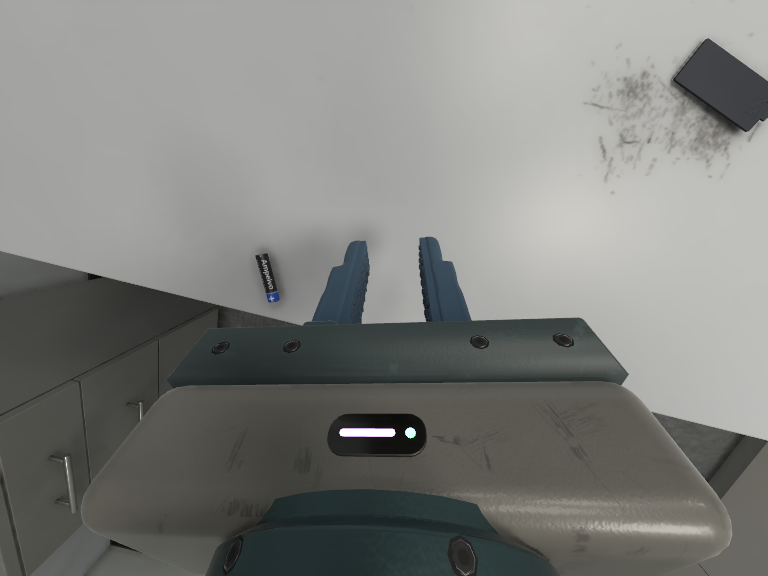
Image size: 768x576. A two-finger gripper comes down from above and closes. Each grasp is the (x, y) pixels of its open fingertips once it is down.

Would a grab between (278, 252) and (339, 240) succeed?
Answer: No

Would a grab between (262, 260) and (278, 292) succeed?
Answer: No

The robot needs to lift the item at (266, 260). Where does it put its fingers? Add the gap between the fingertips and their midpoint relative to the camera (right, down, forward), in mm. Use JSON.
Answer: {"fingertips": [[254, 278], [287, 274]], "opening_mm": 32, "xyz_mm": [-102, -10, 242]}

